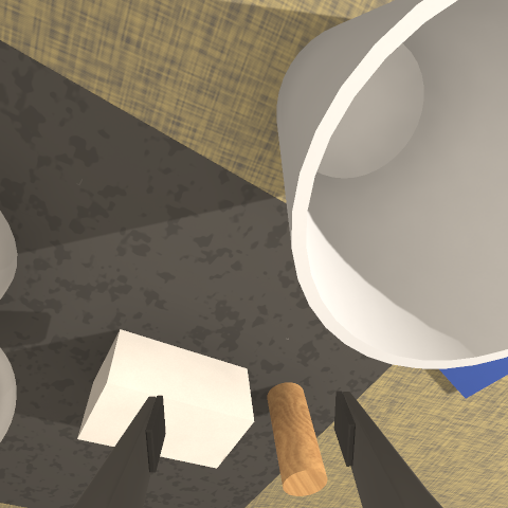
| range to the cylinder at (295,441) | 0.218 m. |
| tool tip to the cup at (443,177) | 0.113 m. |
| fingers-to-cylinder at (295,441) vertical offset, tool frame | Down 0.064 m. |
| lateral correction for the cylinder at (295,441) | Right 0.026 m. |
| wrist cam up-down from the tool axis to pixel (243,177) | Up 0.076 m. |
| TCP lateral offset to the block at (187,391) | Left 0.030 m. |
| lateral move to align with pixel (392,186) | Right 0.061 m. |
